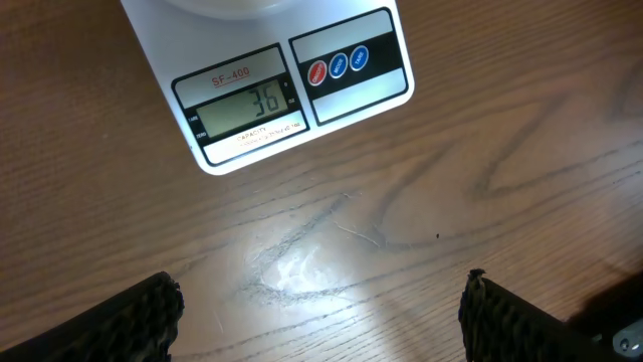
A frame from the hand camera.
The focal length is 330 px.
<question>Which side would I find the scale seen at (291, 79) on relative to my fingers, left or right?</question>
<answer>Left</answer>
<question>How much more forward travel do the fingers need to be level with the scale seen at (291, 79)? (Unit: inches)</question>
<answer>About 5.3 in</answer>
